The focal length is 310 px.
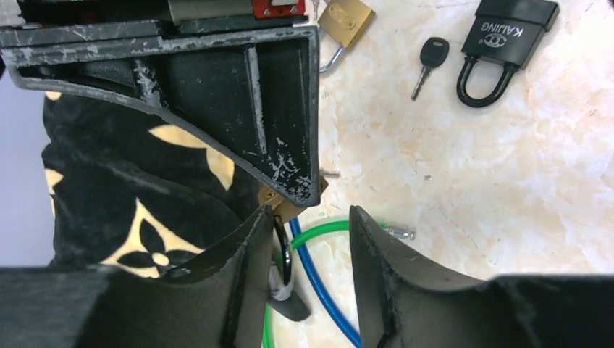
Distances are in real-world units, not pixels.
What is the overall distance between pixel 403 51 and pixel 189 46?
0.29 meters

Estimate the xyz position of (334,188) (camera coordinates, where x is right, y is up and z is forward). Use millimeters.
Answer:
(28, -18, 392)

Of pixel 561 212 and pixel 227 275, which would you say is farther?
pixel 561 212

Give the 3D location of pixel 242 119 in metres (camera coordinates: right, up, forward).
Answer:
(-0.028, 0.022, 0.127)

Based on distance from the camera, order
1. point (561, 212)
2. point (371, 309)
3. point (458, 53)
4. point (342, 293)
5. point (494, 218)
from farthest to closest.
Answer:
point (342, 293) > point (458, 53) > point (494, 218) > point (561, 212) > point (371, 309)

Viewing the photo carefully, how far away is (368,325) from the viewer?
10.3cm

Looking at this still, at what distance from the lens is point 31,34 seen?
9.1cm

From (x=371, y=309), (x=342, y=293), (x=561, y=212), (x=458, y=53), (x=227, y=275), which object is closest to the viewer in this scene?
(x=227, y=275)

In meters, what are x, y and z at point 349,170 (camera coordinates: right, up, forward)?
(0.045, 0.004, 0.377)

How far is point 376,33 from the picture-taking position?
1.175 ft

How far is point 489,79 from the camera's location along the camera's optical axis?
280mm

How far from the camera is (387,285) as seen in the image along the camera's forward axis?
0.264ft

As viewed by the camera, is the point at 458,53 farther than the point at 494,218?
Yes

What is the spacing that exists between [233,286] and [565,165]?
0.27m

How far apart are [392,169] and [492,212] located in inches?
4.13

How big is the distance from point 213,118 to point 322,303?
32.2 cm

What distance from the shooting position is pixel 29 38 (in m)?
0.09

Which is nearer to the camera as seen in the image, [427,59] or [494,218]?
[494,218]

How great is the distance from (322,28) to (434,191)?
25.5 centimetres

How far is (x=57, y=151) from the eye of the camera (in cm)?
44.3

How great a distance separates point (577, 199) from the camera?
0.778 feet

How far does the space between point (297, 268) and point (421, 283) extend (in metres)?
0.38

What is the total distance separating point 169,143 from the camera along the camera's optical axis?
0.42m
